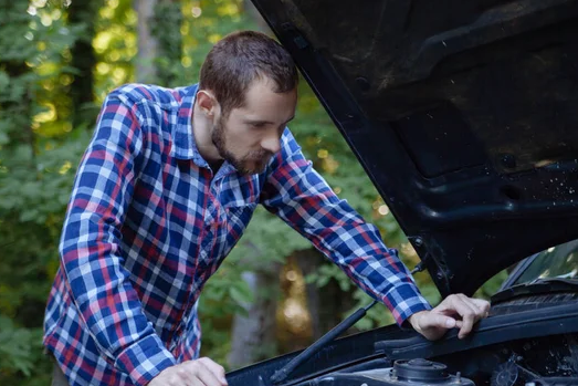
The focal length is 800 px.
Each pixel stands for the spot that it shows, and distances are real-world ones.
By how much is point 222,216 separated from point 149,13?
4.05 metres

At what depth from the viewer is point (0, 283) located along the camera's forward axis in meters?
4.62

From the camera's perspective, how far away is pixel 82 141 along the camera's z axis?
458 centimetres

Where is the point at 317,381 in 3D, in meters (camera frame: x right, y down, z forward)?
(0.08, 0.52, 2.21)

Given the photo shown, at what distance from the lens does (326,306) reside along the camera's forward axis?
342 inches

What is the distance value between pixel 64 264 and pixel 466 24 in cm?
117

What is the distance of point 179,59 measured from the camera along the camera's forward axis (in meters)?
5.86

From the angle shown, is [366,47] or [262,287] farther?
[262,287]

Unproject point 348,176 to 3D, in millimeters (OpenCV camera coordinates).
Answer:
(410, -114, 5498)

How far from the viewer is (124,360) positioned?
2.00 metres

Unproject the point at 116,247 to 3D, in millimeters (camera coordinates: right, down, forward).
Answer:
(-452, 142, 2094)

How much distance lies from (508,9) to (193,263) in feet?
3.97

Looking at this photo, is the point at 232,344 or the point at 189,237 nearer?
the point at 189,237

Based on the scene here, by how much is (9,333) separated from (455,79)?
2946 mm

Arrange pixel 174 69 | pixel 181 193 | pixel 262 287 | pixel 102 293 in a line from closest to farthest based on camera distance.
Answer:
pixel 102 293 → pixel 181 193 → pixel 174 69 → pixel 262 287

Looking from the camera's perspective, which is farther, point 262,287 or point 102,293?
point 262,287

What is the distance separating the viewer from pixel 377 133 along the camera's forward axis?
2.34 meters

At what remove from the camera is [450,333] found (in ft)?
7.35

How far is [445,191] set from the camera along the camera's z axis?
2.39 m

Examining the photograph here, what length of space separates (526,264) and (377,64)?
1216 mm

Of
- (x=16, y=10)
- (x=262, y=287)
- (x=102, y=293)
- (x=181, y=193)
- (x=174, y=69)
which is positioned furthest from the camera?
(x=262, y=287)

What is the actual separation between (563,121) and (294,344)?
9.89 meters

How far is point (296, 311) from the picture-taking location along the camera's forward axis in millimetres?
12485
